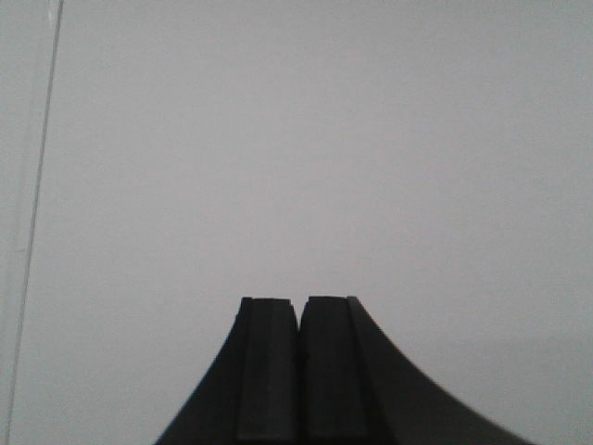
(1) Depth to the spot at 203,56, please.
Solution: 110.2 cm.
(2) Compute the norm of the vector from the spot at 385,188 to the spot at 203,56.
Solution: 54.1 cm.
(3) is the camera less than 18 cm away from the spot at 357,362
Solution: Yep.
